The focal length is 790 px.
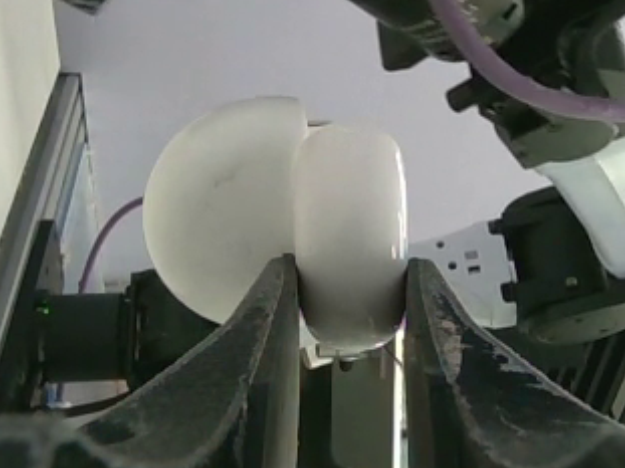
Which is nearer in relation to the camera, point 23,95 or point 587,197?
point 587,197

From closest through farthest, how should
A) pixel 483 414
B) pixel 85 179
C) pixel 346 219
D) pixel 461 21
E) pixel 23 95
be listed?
pixel 483 414 < pixel 346 219 < pixel 461 21 < pixel 23 95 < pixel 85 179

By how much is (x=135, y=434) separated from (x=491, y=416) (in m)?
0.033

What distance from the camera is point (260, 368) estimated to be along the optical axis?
9.3 centimetres

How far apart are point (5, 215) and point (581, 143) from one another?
0.393 meters

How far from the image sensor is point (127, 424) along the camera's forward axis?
75 mm

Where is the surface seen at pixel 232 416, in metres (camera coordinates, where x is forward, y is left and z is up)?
(0.078, 0.008, -0.017)

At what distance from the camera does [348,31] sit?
78.5 centimetres

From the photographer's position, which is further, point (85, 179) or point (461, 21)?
point (85, 179)

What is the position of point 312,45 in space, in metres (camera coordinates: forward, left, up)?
(0.791, 0.000, 0.194)

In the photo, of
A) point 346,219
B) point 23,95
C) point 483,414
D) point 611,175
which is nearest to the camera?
point 483,414

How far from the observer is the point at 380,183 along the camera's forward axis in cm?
13.8

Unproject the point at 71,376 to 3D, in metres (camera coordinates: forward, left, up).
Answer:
(0.557, 0.164, -0.096)

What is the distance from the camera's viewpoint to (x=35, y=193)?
60.0cm

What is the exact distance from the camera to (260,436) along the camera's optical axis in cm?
7.1

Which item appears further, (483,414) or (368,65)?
(368,65)

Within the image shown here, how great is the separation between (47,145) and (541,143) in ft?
1.558

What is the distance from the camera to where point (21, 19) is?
56.8 centimetres

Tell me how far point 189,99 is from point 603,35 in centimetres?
60.6

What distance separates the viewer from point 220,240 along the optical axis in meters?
0.157

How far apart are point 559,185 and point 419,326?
0.977 feet

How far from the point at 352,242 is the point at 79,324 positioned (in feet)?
1.473

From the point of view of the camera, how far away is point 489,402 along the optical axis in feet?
0.265
